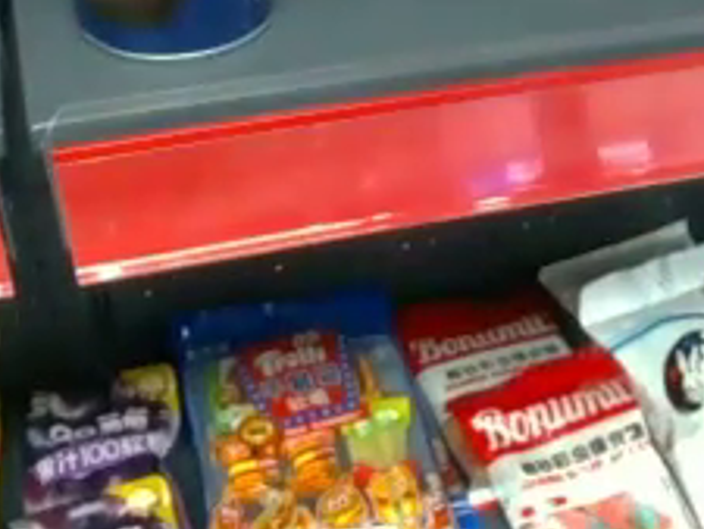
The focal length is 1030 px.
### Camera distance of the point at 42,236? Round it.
12 in

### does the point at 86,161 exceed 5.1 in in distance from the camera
yes

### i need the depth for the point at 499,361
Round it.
29 in

